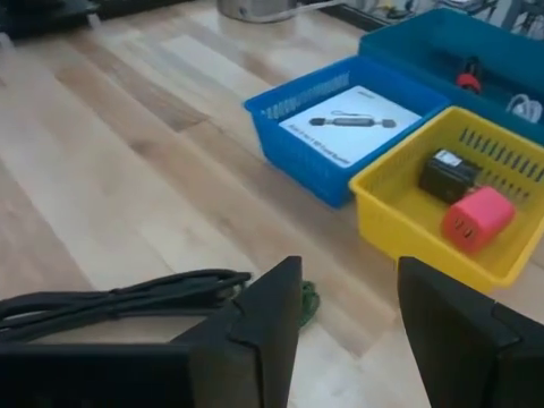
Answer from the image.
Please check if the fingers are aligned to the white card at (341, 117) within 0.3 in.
No
